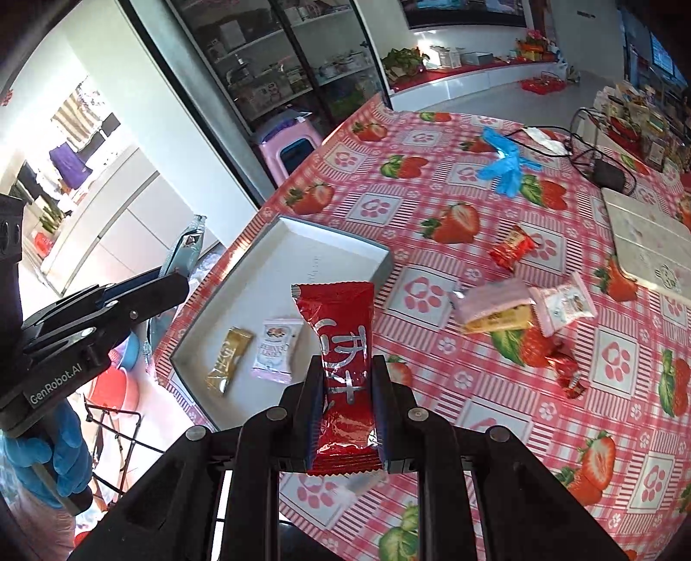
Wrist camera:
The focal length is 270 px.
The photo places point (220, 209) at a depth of 1.164 m.
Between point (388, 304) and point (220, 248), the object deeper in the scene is point (220, 248).
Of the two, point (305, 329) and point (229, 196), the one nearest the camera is point (305, 329).
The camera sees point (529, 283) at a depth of 0.254 m.
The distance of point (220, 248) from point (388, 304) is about 1.411 m.
